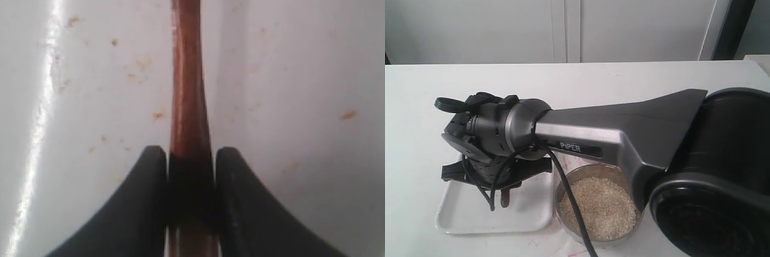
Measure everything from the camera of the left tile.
To aim the arm at the spoon at (187, 56), jog it 1 millimetre right and 42 millimetres up.
Seen from the camera, the spoon at (187, 56) lies at a depth of 107 millimetres.
